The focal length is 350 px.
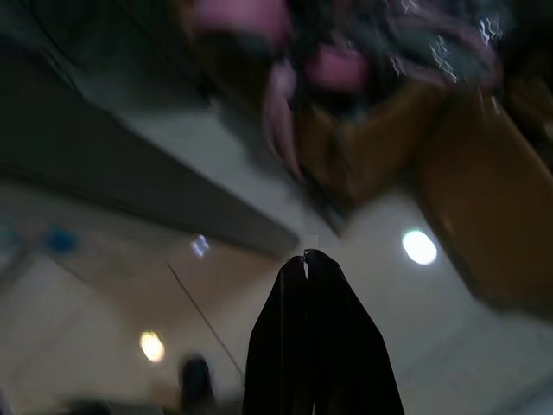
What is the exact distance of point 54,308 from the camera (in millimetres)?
882

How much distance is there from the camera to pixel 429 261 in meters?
0.717

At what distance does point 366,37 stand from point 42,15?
900 mm

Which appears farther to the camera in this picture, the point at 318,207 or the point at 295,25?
the point at 318,207

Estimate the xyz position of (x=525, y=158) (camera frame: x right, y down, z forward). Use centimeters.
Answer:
(30.9, -5.6, 43.3)

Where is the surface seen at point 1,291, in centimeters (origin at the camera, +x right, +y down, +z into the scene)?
(-74.2, 23.8, 94.1)

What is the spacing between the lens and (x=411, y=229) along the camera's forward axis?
0.742 m

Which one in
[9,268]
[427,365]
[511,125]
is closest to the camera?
[511,125]

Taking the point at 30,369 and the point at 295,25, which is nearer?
the point at 295,25

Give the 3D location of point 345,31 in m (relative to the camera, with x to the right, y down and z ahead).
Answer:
(0.085, -0.215, 0.436)

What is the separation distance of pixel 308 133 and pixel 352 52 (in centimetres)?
11.8

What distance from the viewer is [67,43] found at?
977 mm

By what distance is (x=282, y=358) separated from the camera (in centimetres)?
6.9

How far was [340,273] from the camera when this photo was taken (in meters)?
0.090

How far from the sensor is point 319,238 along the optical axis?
0.770 meters

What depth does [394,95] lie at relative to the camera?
0.437 m

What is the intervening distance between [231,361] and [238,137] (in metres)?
0.522

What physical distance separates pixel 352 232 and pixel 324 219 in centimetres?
6.8

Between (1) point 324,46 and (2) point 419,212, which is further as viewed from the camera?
(2) point 419,212

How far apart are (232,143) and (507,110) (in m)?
0.605

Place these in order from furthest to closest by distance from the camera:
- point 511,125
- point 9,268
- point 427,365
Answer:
1. point 9,268
2. point 427,365
3. point 511,125

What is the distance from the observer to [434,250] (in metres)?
0.721
